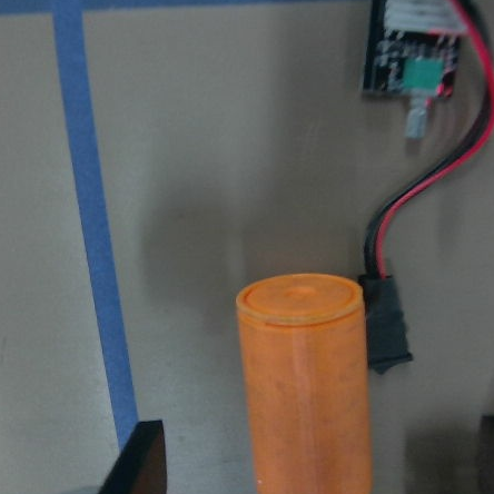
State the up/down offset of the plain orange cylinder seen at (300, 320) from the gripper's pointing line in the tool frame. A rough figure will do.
32 millimetres up.
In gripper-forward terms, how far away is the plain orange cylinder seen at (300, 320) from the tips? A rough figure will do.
10 millimetres.
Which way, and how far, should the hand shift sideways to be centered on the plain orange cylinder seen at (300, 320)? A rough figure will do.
5 millimetres to the left.
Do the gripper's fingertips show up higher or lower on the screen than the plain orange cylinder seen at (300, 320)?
Lower.
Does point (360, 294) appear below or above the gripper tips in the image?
Above.
